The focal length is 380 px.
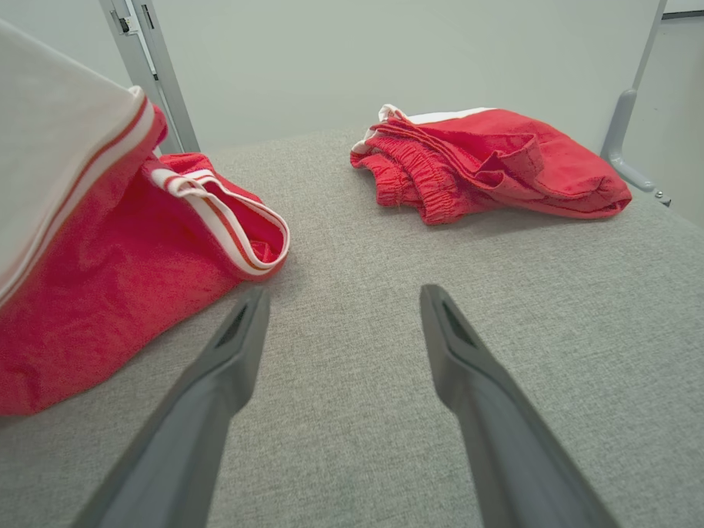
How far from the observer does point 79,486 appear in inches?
6.16

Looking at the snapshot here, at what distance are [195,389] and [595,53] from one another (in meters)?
1.024

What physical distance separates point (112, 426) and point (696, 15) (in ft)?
13.217

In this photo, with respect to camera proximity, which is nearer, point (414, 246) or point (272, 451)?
point (272, 451)

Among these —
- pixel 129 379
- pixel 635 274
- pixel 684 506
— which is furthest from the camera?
pixel 635 274

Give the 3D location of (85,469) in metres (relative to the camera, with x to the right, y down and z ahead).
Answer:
(-0.122, 0.095, 0.161)

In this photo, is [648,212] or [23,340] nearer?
[23,340]

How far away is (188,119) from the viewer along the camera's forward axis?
0.661 meters

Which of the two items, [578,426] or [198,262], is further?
[198,262]

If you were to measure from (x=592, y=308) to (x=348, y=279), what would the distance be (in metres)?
0.142

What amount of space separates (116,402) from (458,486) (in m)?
0.168

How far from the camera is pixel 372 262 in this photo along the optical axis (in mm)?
249

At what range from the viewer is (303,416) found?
6.98 inches

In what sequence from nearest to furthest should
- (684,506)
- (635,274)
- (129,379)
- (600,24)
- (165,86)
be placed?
(684,506), (129,379), (635,274), (165,86), (600,24)

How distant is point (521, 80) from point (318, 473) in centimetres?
86.7

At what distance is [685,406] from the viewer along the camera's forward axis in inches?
7.05

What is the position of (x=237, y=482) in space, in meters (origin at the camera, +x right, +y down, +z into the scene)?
(-0.049, 0.095, 0.158)

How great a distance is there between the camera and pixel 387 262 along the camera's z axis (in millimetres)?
250

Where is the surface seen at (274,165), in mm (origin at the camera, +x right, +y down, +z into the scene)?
(-76, -95, 364)

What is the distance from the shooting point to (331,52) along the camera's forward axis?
2.152 feet

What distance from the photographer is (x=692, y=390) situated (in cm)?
18.5

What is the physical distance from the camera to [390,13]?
644mm
